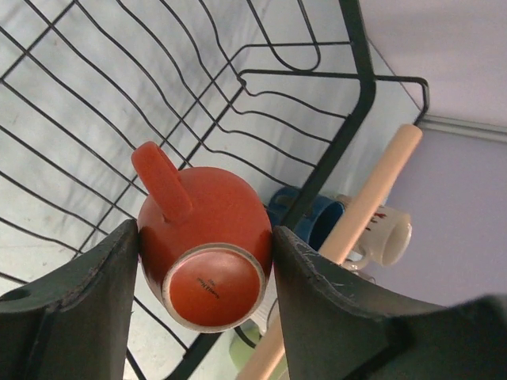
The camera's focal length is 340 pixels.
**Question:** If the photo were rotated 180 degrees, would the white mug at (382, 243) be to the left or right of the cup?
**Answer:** left

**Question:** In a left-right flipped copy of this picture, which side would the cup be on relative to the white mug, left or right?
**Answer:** right

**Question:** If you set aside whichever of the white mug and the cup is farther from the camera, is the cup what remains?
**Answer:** yes

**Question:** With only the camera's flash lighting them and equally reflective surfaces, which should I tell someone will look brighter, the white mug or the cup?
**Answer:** the cup

